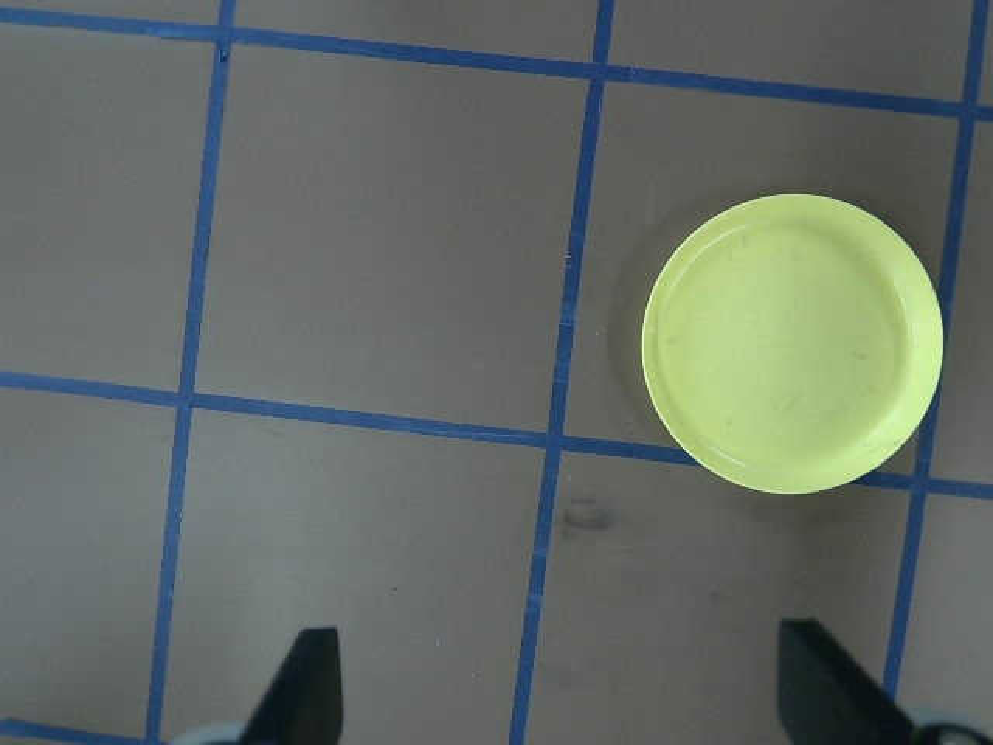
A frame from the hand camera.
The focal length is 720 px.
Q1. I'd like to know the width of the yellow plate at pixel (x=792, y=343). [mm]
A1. approximately 186 millimetres

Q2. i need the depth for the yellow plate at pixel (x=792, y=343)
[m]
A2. approximately 0.457 metres

